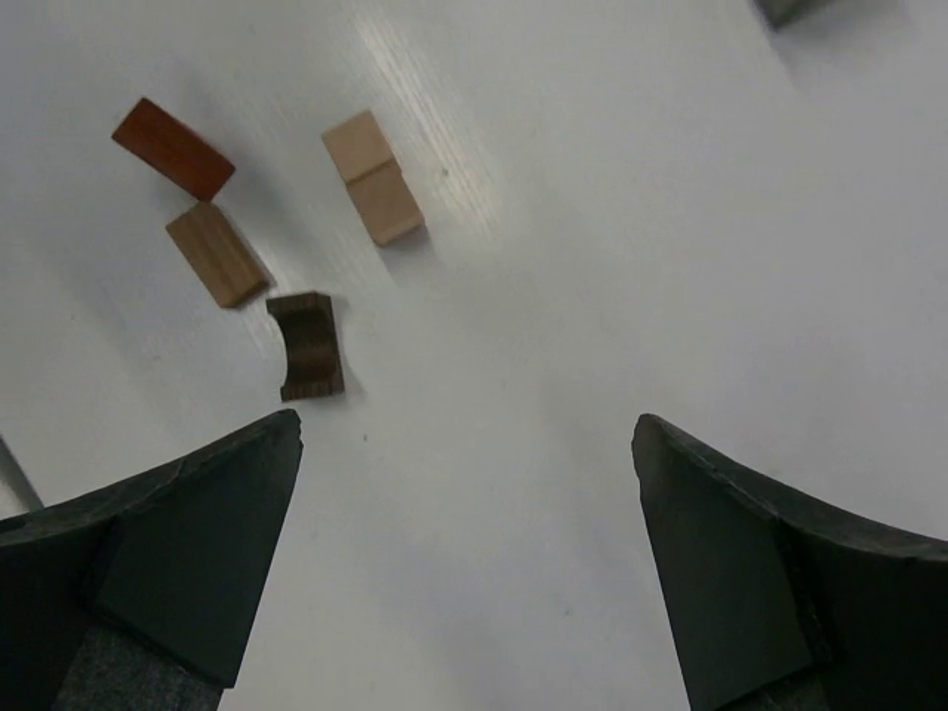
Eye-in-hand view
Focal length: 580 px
(1) If the photo were rotated a quarter turn clockwise, would the dark brown arch end up nearer the top or bottom?
Solution: top
(2) A graduated filter darkens the photo progressively toward its bottom edge. Which of the reddish-brown block at 172,145 or the tan bar gets darkened more?
Solution: the tan bar
